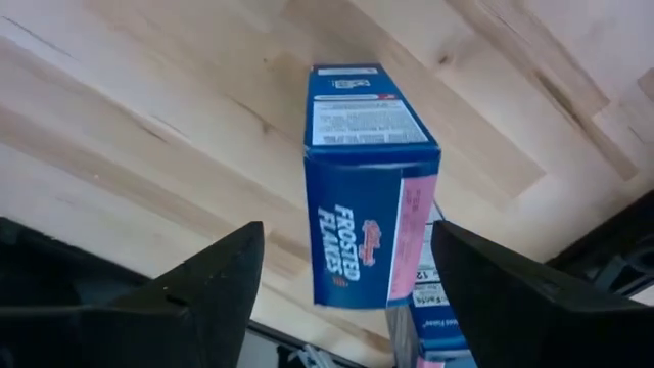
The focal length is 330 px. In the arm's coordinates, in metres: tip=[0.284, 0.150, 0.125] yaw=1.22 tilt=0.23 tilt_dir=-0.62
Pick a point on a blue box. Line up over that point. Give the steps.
Blue box: at (369, 189)
Going straight down, the gripper lands at: (357, 229)
Offset right in the image ≈ 0.003 m
Offset up in the image ≈ 0.016 m
Image right, in the arm's axes = (cos(yaw), sin(yaw)) = (cos(1.22), sin(1.22)) = (0.344, 0.939)
Image up, in the arm's axes = (-sin(yaw), cos(yaw)) = (-0.939, 0.344)
Move = offset right × image right + offset up × image up = 0.003 × (0.344, 0.939) + 0.016 × (-0.939, 0.344) = (-0.014, 0.008) m
New position = tip + move = (0.284, 0.150) + (-0.014, 0.008) = (0.270, 0.158) m
Distance to move = √((-0.014)² + 0.008²) = 0.016 m
Lined up to begin with (within 0.02 m)? 0.016 < 0.02, so yes
